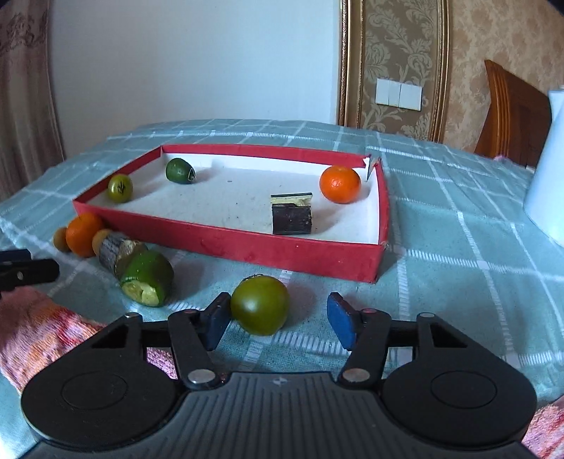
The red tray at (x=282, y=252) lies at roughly 7.2 inches from the camera.
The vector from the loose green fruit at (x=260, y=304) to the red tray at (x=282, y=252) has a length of 2.1 inches.
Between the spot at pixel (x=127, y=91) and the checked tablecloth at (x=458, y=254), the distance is 45.0 inches.
